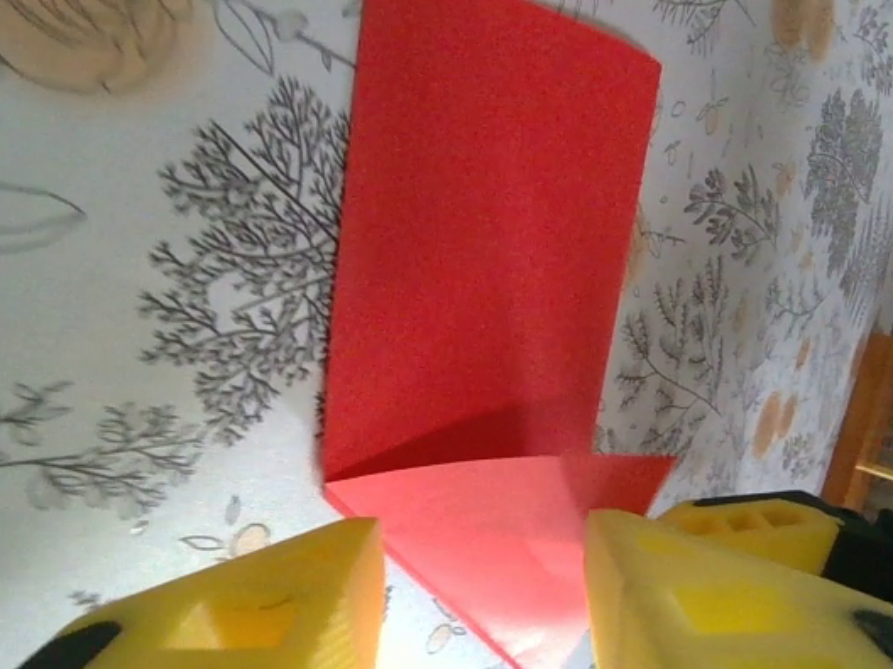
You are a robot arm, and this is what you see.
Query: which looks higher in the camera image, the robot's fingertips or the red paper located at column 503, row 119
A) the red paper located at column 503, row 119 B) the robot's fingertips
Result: A
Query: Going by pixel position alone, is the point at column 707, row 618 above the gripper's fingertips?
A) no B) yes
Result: A
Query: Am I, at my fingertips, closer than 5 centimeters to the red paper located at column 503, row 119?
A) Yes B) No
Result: B
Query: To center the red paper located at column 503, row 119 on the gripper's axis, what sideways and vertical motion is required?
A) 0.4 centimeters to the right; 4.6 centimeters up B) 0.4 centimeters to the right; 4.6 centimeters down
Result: A
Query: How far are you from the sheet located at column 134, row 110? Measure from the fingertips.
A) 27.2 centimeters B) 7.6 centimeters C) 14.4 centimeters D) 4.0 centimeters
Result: B
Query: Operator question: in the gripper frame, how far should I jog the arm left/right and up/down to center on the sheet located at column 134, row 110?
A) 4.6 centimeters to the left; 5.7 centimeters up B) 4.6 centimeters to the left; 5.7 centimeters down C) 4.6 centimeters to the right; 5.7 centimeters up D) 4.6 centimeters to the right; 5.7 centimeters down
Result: A
